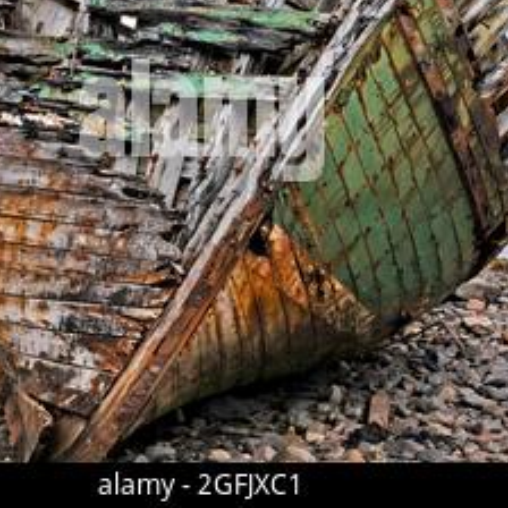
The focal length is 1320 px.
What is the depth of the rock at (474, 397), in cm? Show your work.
Endpoints: (458, 388), (492, 406)
Actual size ≈ 25.7 cm
Size in pixels = √((492 − 458)² + (406 − 388)²) = 38 px
Depth = focal length × actual size ÷ size in pixels = 1320 × 25.7 ÷ 38 = 892.7 cm
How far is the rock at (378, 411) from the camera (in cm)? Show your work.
Endpoints: (381, 390), (376, 429)
Actual size ≈ 25.0 cm
Size in pixels = √((381 − 376)² + (429 − 390)²) = 39 px
Depth = focal length × actual size ÷ size in pixels = 1320 × 25.0 ÷ 39 = 846.2 cm
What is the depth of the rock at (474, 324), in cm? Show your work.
Endpoints: (460, 324), (492, 324)
Actual size ≈ 27.5 cm
Size in pixels = 492 − 460 = 32 px
Depth = focal length × actual size ÷ size in pixels = 1320 × 27.5 ÷ 32 = 1134.4 cm
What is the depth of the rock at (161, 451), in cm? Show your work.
Endpoints: (145, 451), (176, 451)
Actual size ≈ 17.7 cm
Size in pixels = 176 − 145 = 31 px
Depth = focal length × actual size ÷ size in pixels = 1320 × 17.7 ÷ 31 = 753.7 cm
